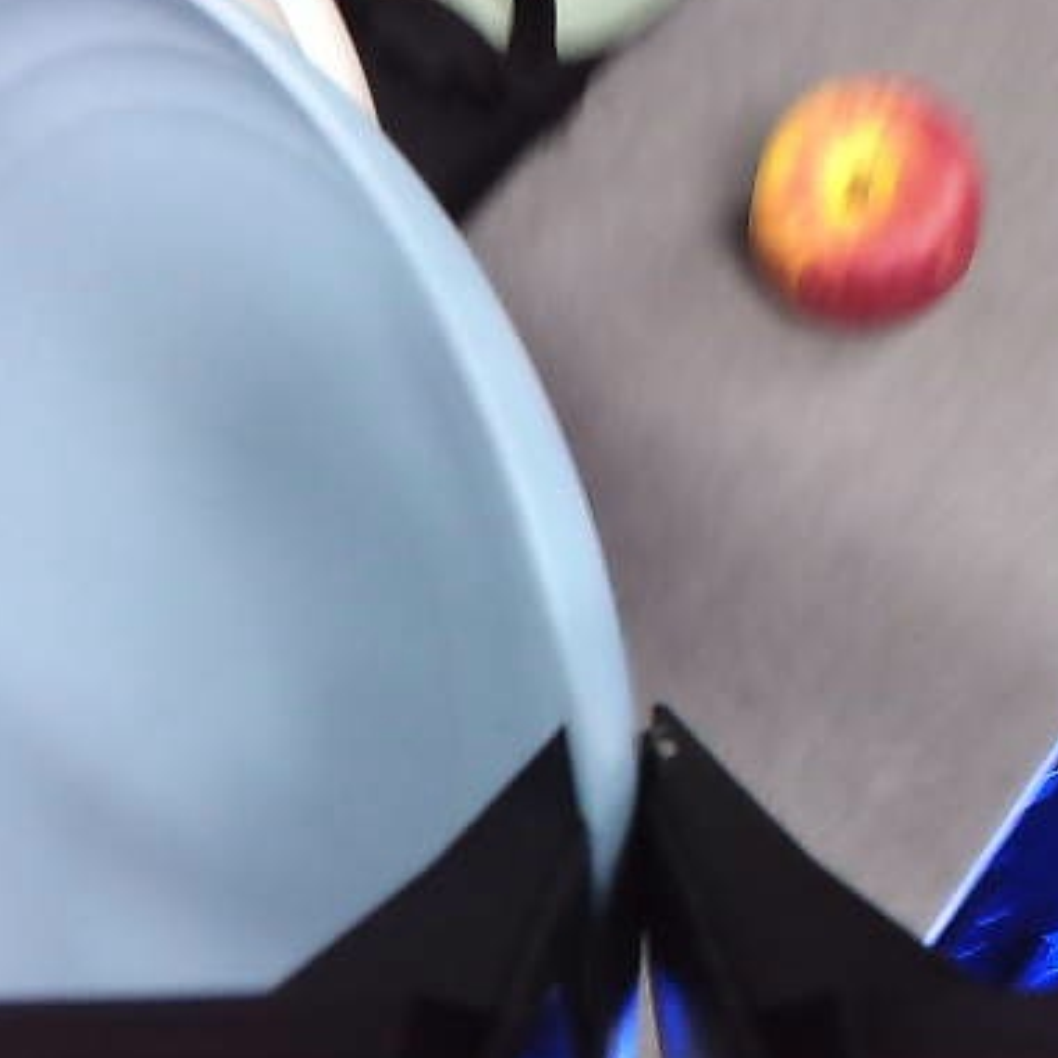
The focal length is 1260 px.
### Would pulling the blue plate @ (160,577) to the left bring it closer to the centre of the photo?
no

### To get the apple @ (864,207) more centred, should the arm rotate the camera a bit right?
yes

